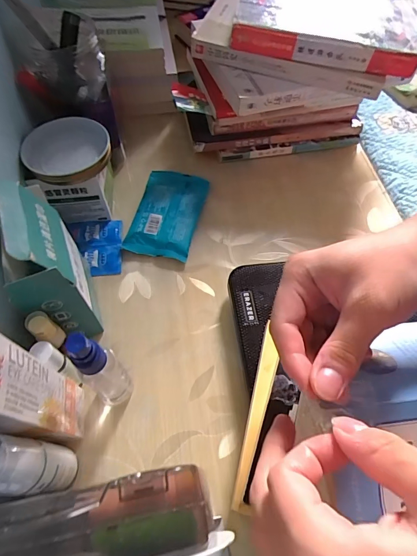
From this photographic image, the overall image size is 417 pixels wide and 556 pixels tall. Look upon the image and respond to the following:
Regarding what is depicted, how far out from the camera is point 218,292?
15.62 inches

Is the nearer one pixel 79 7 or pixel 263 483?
pixel 263 483

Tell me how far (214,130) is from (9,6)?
25.8cm

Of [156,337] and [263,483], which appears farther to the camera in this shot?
[156,337]

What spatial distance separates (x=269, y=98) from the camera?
1.351ft

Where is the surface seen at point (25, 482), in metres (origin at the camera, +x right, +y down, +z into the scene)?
(-0.119, 0.133, 0.230)

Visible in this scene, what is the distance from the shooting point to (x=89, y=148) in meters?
0.408

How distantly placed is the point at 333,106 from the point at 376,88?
0.080 metres

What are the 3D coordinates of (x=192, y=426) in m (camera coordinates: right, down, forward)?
(-0.015, 0.139, 0.329)

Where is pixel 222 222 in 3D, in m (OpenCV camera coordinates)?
(0.017, -0.070, 0.444)

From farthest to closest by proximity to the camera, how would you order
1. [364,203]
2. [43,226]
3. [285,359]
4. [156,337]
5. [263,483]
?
1. [364,203]
2. [156,337]
3. [43,226]
4. [285,359]
5. [263,483]

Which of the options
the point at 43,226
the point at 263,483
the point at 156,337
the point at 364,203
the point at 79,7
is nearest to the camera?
the point at 263,483

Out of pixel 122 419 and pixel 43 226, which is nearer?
pixel 43 226

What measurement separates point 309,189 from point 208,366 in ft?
0.944

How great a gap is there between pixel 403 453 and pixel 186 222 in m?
0.336

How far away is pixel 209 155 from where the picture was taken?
0.492 metres

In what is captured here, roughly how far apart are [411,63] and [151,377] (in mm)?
437

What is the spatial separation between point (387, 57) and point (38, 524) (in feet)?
1.609

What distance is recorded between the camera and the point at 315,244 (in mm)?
430

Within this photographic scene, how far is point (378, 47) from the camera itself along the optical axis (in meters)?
0.384

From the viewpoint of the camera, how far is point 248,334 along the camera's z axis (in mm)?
345

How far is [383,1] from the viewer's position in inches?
16.98

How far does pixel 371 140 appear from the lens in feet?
2.841
